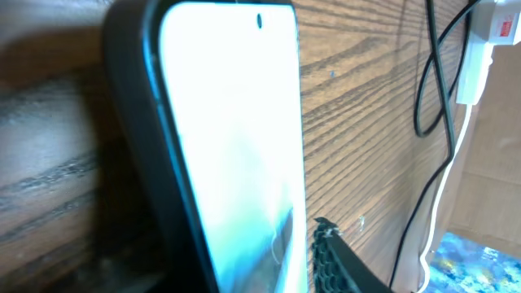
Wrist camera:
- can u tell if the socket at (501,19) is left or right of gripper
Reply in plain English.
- Should be right.
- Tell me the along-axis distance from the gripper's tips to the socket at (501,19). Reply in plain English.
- Close to 26.1 centimetres.
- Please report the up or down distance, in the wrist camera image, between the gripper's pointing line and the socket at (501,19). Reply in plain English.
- You need 7.0 centimetres up.
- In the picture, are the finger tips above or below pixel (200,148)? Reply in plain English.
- The finger tips appear below pixel (200,148) in the picture.
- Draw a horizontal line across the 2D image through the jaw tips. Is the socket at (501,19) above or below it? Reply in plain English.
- The socket at (501,19) appears above the jaw tips in the 2D image.
